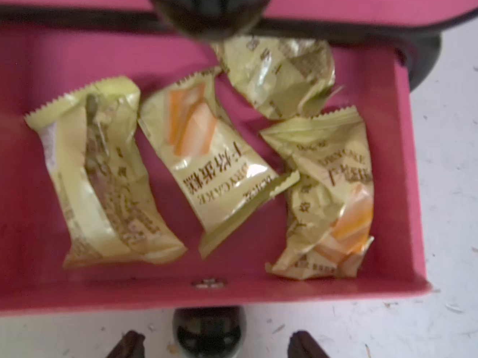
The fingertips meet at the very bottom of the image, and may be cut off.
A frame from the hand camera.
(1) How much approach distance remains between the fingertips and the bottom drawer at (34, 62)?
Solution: approximately 0.067 metres
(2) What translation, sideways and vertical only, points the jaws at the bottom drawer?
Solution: 0.086 metres to the left, 0.093 metres up
